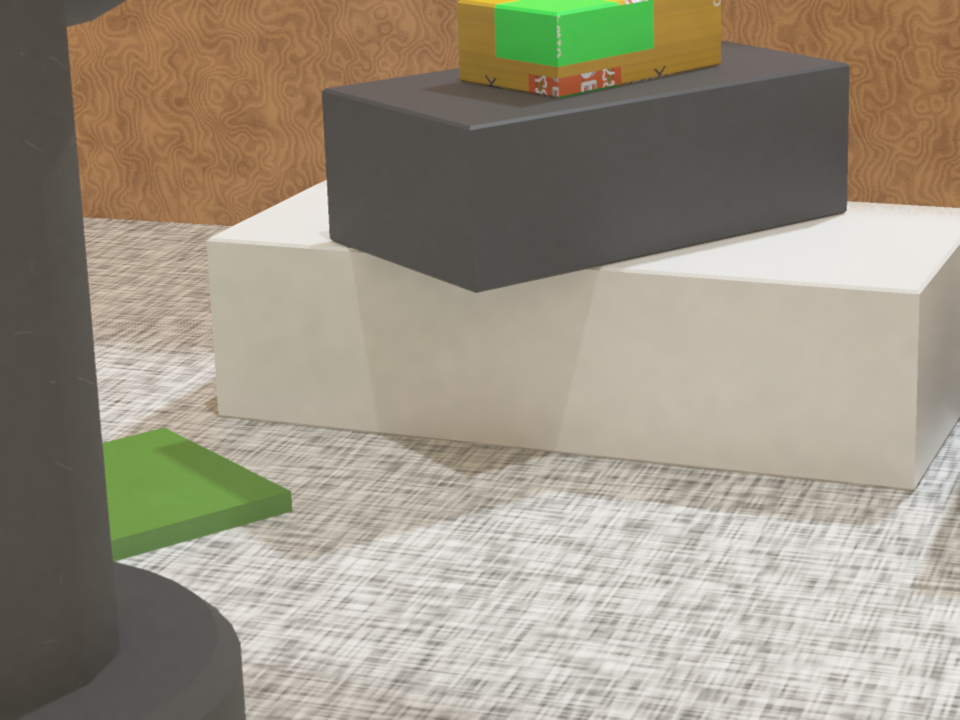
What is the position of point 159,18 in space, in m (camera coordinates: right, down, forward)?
(-0.118, -0.126, 0.836)

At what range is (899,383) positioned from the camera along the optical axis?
55.8 cm

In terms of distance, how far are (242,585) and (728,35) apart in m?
0.322

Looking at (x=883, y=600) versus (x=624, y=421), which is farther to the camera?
(x=624, y=421)

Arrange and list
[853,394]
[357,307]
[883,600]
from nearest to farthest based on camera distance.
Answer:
1. [883,600]
2. [853,394]
3. [357,307]

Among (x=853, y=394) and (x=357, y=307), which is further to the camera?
(x=357, y=307)

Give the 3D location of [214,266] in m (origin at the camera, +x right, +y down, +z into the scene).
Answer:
(-0.073, -0.026, 0.623)

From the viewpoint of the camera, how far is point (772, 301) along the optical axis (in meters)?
0.564

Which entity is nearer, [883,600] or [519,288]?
[883,600]

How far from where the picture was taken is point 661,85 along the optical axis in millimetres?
590

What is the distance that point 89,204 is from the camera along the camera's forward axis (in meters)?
0.870

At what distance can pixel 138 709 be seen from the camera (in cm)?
38.2

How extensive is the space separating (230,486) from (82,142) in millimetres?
328

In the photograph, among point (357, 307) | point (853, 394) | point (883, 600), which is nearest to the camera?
point (883, 600)

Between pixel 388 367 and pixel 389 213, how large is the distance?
4.8cm

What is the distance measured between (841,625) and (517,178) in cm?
14.0

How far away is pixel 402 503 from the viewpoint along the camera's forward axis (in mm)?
569

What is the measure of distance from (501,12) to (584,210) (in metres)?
0.057

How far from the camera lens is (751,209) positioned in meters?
0.604

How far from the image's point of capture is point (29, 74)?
360 mm

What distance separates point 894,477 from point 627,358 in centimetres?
7.4

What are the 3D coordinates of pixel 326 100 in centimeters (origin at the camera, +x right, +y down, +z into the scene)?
(-4.1, -6.8, 60.0)

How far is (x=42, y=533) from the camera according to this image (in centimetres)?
37.9
